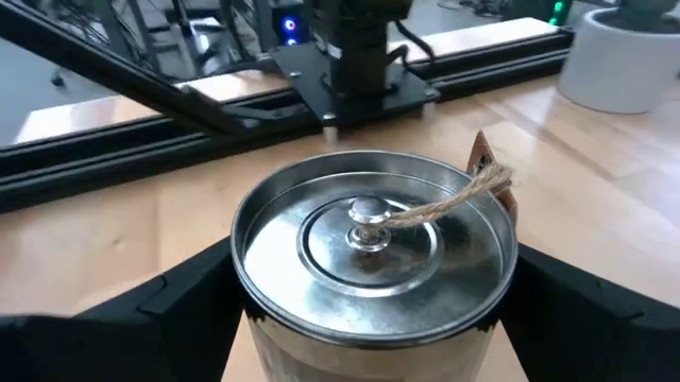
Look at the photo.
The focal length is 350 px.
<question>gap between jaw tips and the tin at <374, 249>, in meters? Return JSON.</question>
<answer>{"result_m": 0.017}</answer>
